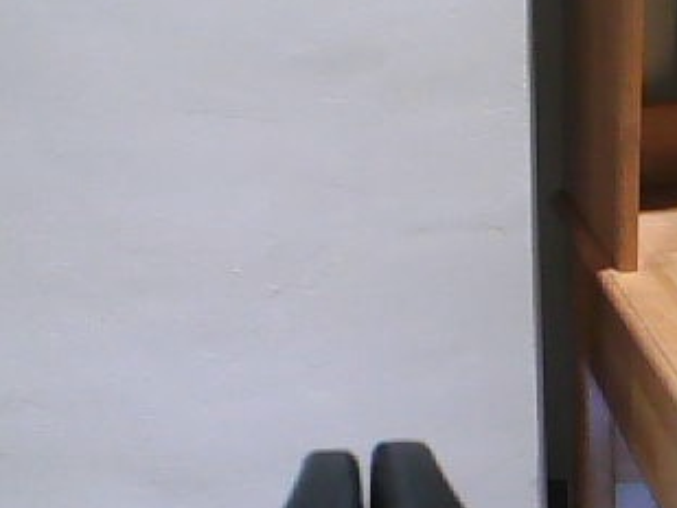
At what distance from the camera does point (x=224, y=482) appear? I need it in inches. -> It's roughly 35.9 in from the lens.
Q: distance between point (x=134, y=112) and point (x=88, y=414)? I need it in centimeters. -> About 25.6 cm apart.
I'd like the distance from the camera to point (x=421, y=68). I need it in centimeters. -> 79.6 cm from the camera.
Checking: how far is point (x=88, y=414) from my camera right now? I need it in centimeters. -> Its depth is about 89.4 cm.
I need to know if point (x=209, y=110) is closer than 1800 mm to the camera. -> Yes
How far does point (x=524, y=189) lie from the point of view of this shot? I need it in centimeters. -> 81.4 cm, roughly.
